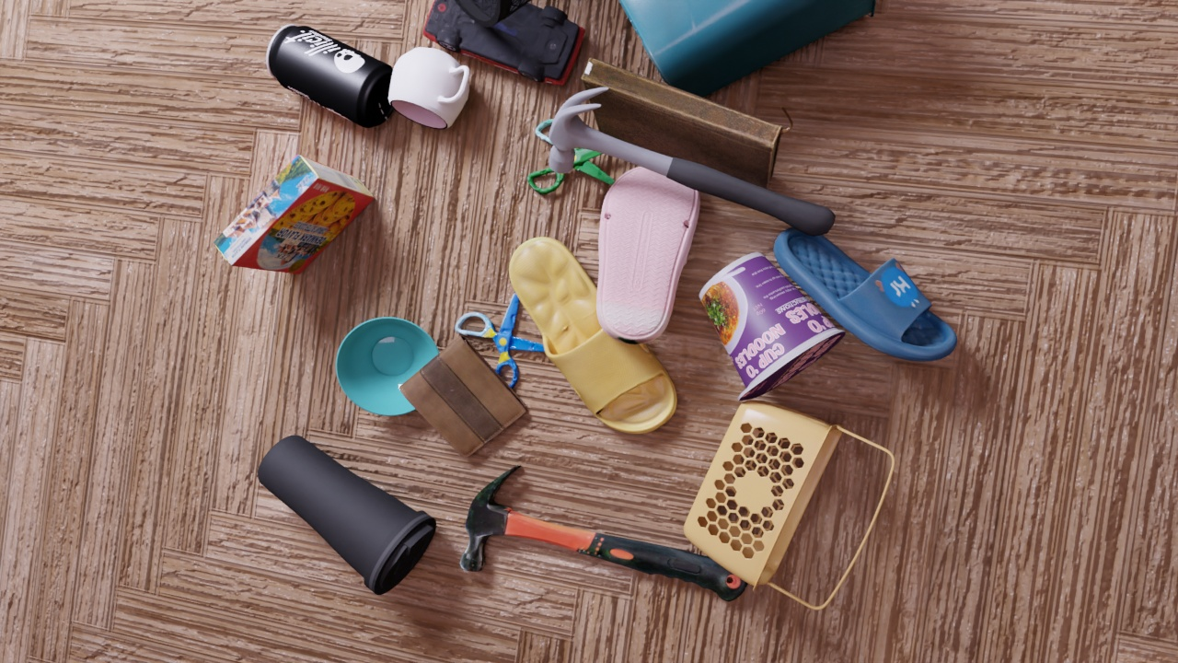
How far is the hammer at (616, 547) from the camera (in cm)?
97.3
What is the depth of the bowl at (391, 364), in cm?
101.1
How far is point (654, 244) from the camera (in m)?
0.90
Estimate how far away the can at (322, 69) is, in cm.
102.2
